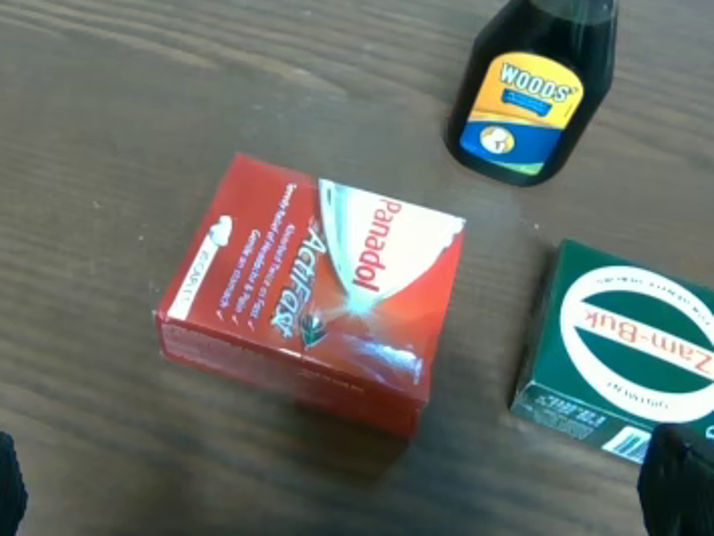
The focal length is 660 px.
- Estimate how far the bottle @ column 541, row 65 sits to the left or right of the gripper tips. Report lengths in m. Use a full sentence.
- Measured left/right from the fingertips, the bottle @ column 541, row 65 sits 0.08 metres right.
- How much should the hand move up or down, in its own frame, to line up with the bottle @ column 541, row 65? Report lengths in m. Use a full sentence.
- The TCP, moving up or down in the tool frame to center on the bottle @ column 541, row 65, needs to go 0.02 metres up.
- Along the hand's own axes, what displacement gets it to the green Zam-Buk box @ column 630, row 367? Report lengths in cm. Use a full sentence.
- Measured from the fingertips in the gripper frame, the green Zam-Buk box @ column 630, row 367 lies 10 centimetres right, 6 centimetres down and 10 centimetres forward.
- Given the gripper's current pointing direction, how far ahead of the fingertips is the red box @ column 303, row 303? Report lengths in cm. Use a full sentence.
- The along-axis distance from the fingertips to the red box @ column 303, row 303 works out to 10 centimetres.
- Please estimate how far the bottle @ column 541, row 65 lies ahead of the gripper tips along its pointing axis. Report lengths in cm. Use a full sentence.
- The approach-axis offset between the TCP and the bottle @ column 541, row 65 is 17 centimetres.
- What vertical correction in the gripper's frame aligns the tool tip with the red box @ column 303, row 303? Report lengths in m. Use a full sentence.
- In the end effector's frame, the vertical correction needed to align with the red box @ column 303, row 303 is 0.04 metres down.
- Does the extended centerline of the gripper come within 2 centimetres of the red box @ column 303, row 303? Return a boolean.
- false
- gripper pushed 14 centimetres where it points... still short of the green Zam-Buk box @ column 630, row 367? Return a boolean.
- false
